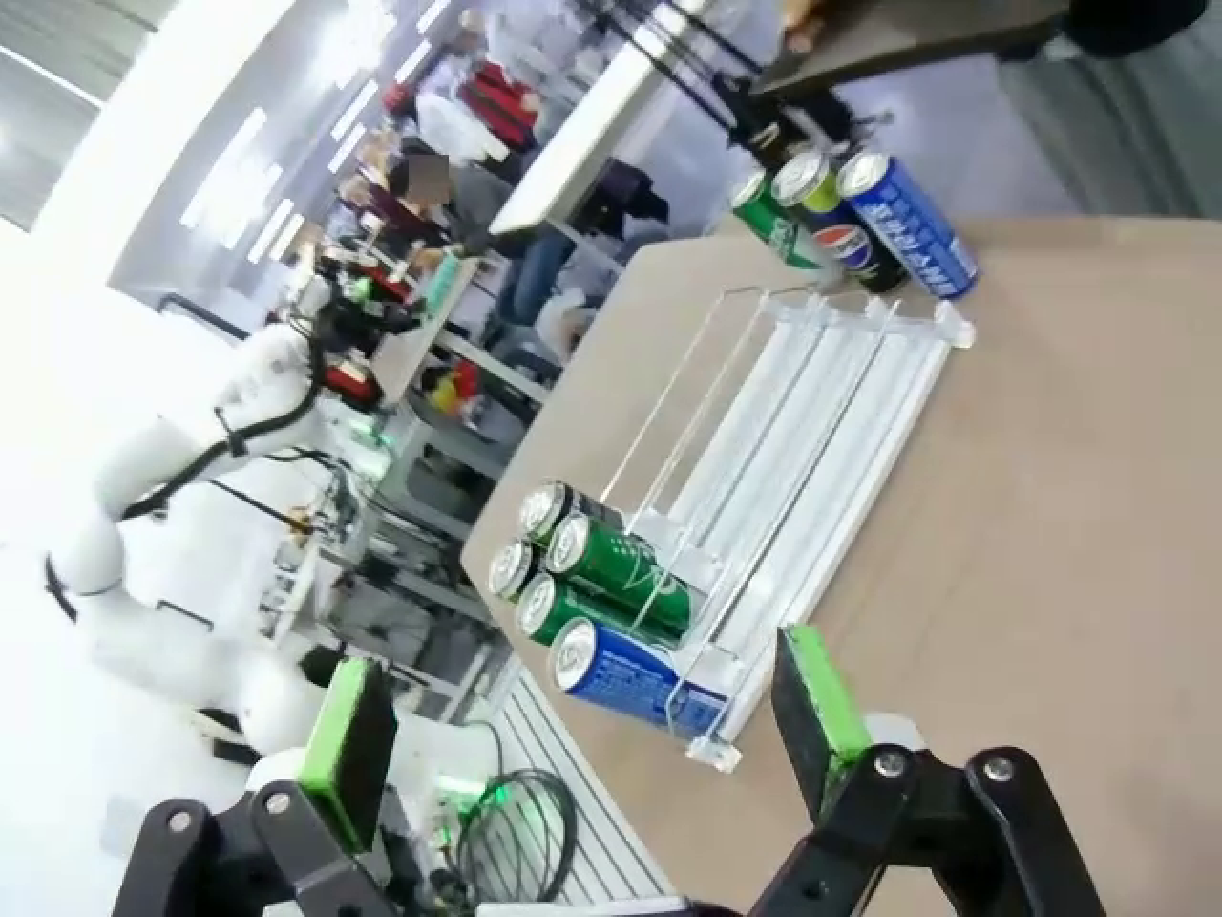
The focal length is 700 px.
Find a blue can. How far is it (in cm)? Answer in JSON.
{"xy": [881, 190], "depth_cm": 44.0}
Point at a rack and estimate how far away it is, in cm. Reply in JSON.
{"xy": [760, 495], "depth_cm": 58.2}
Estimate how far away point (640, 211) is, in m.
3.17
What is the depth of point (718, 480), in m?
0.64
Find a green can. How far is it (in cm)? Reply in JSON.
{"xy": [613, 564], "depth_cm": 51.3}
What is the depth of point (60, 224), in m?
2.85
